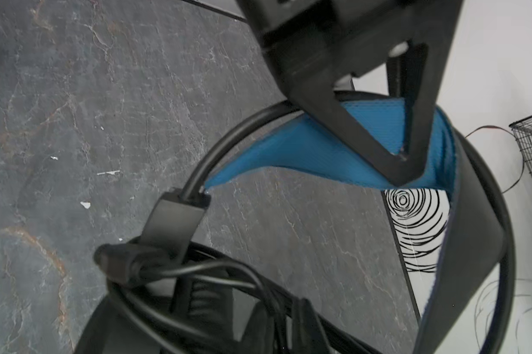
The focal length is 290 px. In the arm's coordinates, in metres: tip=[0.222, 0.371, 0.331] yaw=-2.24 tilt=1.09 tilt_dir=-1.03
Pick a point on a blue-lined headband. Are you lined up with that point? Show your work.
Blue-lined headband: pixel (324, 155)
Going straight down, the gripper lands at: (119, 320)
Gap right in the image ≈ 0.029 m
Gap up in the image ≈ 0.064 m
Image right, in the arm's axes = (cos(yaw), sin(yaw)) = (cos(-2.24), sin(-2.24)) = (-0.620, -0.784)
Image up, in the arm's axes = (-sin(yaw), cos(yaw)) = (0.784, -0.620)
Move = gap right · image right + gap up · image up = 0.029 · (-0.620, -0.784) + 0.064 · (0.784, -0.620) = (0.032, -0.062) m
New position = tip + move = (0.222, 0.371) + (0.032, -0.062) = (0.254, 0.309) m
Distance to move = √(0.032² + (-0.062)²) = 0.070 m
Lined up (within 0.02 m)? 0.070 ≥ 0.02, so no
